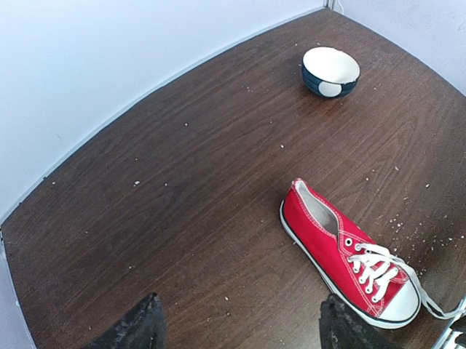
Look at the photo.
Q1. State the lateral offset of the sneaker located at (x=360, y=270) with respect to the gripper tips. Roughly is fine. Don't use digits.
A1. Right one hundred forty-five millimetres

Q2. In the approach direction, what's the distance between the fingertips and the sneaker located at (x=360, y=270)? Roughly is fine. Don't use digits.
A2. One hundred thirty-three millimetres

